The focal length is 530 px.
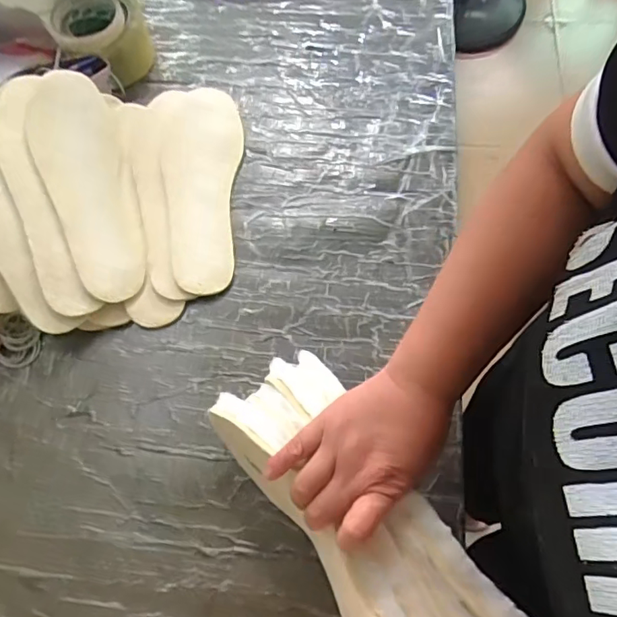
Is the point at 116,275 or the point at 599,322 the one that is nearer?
the point at 599,322

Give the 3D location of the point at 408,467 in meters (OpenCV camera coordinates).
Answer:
(0.069, 0.111, 0.371)

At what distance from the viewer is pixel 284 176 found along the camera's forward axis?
60.9 cm

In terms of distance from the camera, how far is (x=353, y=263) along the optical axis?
0.57 meters

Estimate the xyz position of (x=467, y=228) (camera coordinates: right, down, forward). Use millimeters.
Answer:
(114, -58, 390)

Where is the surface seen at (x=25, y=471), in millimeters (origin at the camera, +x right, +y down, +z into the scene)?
(-270, 156, 488)

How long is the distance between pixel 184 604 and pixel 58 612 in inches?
4.34

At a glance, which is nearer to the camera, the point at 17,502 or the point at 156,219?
the point at 17,502

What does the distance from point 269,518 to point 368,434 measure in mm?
157

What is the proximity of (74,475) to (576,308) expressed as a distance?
0.45 metres

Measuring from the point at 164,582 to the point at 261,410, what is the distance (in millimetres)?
178

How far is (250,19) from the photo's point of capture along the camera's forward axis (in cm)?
69.2

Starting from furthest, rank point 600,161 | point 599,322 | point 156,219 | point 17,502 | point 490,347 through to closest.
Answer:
point 156,219, point 17,502, point 490,347, point 600,161, point 599,322

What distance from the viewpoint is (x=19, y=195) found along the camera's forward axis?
1.676 feet

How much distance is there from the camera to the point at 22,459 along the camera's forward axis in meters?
0.49

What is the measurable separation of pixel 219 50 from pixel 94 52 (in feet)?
0.52

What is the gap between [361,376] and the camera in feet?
1.72

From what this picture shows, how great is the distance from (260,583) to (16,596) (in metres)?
0.22

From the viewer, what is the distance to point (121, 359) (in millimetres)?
531

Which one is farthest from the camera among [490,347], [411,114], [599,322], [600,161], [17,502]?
[411,114]

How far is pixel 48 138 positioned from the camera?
1.784 ft

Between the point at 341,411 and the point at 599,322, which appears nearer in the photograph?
the point at 599,322

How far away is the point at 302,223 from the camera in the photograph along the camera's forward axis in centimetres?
58.6
